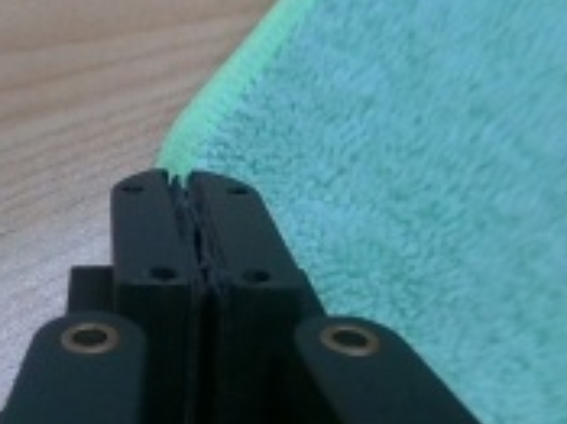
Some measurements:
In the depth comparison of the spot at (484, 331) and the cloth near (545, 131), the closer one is the spot at (484, 331).
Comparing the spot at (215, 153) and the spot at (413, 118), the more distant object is the spot at (413, 118).
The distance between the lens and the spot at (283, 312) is 8.1 centimeters.
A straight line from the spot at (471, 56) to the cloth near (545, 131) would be 2.2 centimeters long.
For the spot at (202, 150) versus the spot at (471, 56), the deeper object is the spot at (471, 56).
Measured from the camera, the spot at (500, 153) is 14.9 centimeters away.
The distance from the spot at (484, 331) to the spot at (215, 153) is 5.1 centimeters.
